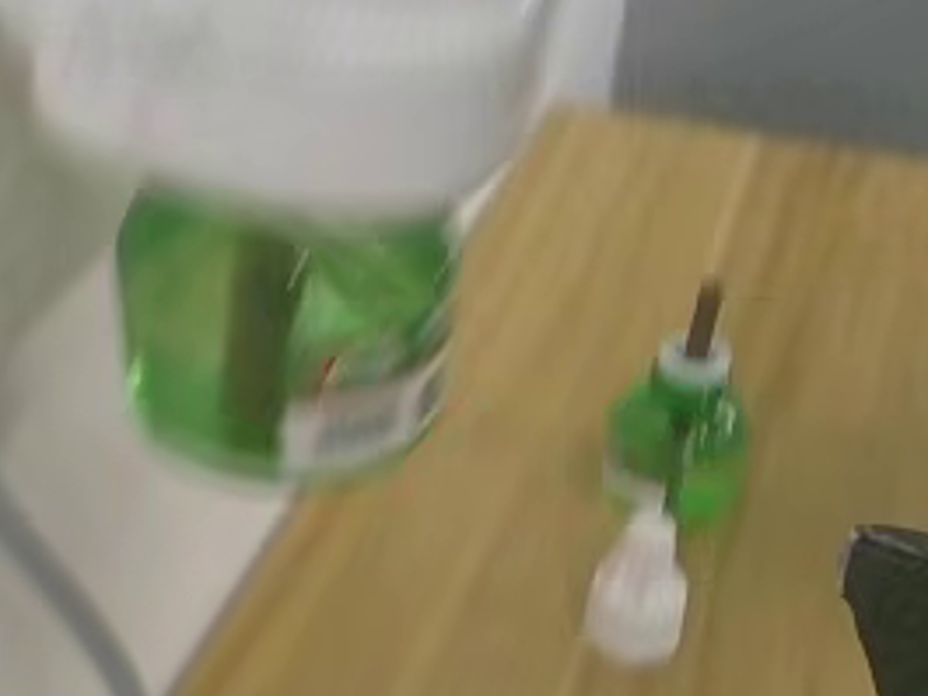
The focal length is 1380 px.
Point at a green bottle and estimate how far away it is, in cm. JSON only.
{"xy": [285, 344], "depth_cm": 16.8}
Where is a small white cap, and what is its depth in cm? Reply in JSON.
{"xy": [635, 610], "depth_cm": 36.6}
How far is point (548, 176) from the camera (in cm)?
57.4
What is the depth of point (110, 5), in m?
0.140
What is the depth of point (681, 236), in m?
0.534
